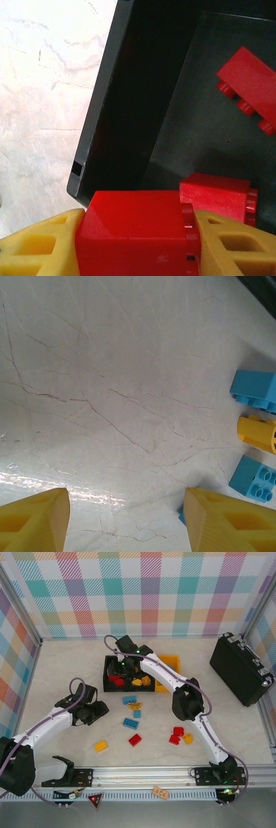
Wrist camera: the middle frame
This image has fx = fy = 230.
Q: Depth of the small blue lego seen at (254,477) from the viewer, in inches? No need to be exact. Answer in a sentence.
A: Along the camera's viewing axis, the small blue lego seen at (254,477) is 7 in out.
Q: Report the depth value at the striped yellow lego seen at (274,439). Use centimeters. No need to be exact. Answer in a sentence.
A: The camera is separated from the striped yellow lego seen at (274,439) by 17 cm.
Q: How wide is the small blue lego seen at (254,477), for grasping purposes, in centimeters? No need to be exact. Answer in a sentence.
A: A grasp on the small blue lego seen at (254,477) requires a jaw opening of about 4 cm.
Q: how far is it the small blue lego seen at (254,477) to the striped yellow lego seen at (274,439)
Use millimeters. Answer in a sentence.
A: As the crow flies, the small blue lego seen at (254,477) to the striped yellow lego seen at (274,439) is 42 mm.
